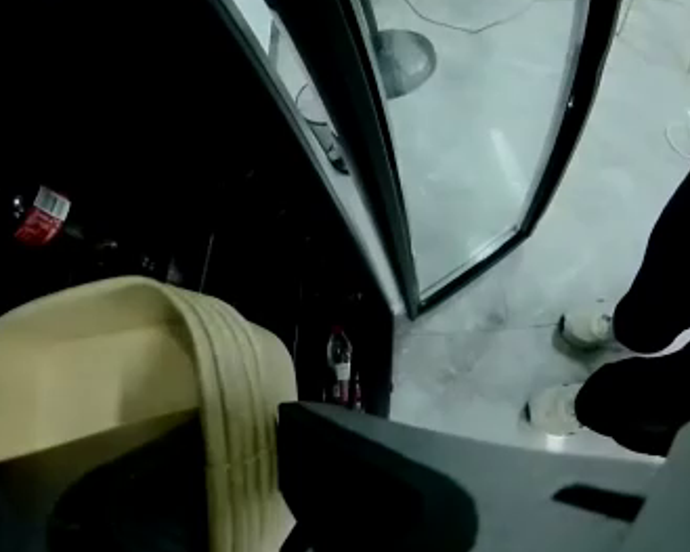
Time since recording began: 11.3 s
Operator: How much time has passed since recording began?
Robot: 11.3 seconds have passed since recording began.
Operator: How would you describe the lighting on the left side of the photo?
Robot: Very dark
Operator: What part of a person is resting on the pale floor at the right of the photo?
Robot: Feet
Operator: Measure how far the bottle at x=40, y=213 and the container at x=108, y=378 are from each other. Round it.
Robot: Measured in 3D, the distance from the bottle at x=40, y=213 to the container at x=108, y=378 is 19 centimeters.
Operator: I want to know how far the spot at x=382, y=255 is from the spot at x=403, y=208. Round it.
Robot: The spot at x=382, y=255 and the spot at x=403, y=208 are 15 centimeters apart.
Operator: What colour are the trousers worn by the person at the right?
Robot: The trousers are black.
